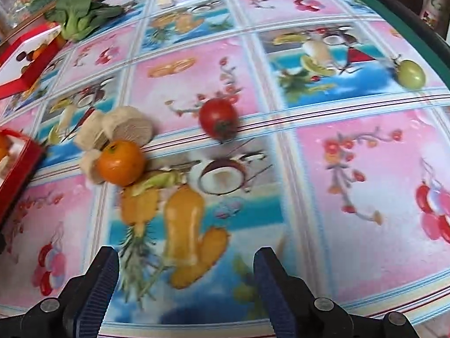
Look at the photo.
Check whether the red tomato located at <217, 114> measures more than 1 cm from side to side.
yes
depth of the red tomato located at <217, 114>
The red tomato located at <217, 114> sits about 18 cm away.
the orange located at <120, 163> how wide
I'd estimate 3 cm.
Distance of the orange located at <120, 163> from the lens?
It's roughly 19 cm from the lens.
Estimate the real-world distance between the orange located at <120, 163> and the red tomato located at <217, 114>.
My estimate is 8 cm.
